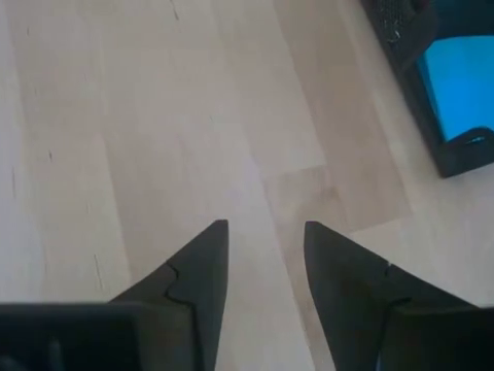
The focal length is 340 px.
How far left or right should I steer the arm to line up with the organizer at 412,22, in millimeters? 102 to the right
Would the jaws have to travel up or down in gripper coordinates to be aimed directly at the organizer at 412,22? up
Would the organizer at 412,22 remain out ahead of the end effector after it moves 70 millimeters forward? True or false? True.
